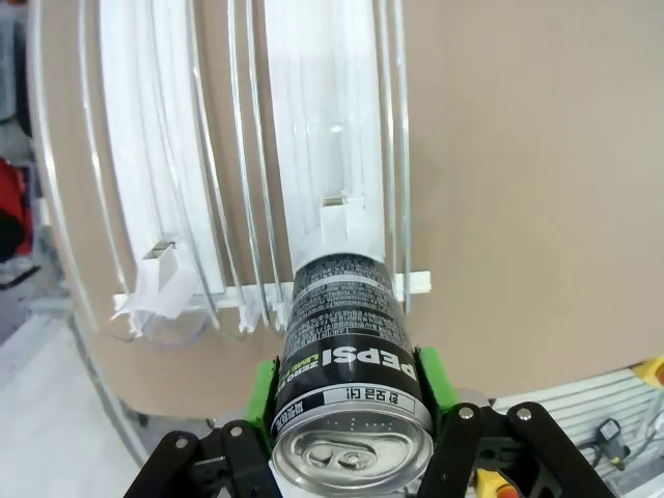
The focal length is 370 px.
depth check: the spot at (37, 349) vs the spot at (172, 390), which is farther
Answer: the spot at (37, 349)
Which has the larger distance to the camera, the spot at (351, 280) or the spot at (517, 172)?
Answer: the spot at (517, 172)
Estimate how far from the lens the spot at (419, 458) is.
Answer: 4.2 in
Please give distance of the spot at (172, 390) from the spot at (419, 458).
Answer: 11.0 in
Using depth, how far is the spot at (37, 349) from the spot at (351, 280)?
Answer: 59.9 in
